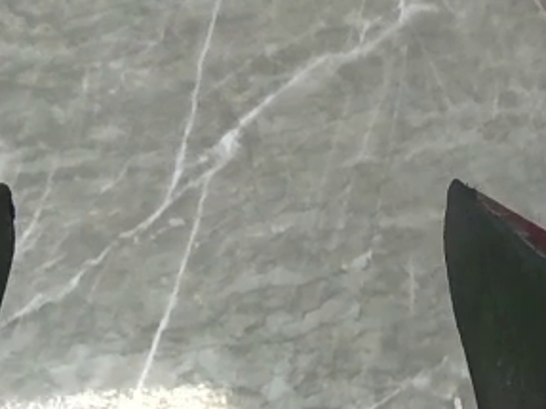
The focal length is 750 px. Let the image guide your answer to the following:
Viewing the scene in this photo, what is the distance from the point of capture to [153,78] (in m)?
0.464

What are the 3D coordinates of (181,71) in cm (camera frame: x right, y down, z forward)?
(-5.7, -8.4, 46.2)

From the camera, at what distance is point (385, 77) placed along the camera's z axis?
1.439 ft

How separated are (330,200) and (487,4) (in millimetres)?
155

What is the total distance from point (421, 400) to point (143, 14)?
289 millimetres

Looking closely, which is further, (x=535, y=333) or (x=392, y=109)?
(x=392, y=109)

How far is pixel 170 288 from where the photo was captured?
41.7 centimetres

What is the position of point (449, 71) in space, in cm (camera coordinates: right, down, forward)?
(10.3, -7.8, 43.3)

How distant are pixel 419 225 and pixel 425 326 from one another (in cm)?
5.3

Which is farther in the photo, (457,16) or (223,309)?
(457,16)

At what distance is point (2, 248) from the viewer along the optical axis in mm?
145

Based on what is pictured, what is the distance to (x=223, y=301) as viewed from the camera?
1.344 feet

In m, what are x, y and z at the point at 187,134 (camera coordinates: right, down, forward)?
(-0.051, -0.043, 0.447)

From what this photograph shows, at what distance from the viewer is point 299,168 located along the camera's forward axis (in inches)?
16.84

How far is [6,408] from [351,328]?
7.40 inches

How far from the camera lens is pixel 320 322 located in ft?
1.306

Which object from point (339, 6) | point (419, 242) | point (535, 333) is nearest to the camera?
point (535, 333)

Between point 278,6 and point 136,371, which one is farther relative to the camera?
point 278,6

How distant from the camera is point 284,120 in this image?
0.439 m

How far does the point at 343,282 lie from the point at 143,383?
4.59 inches

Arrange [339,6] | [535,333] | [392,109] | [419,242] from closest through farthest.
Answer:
1. [535,333]
2. [419,242]
3. [392,109]
4. [339,6]

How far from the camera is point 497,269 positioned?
0.391ft

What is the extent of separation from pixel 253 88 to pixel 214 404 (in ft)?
0.594
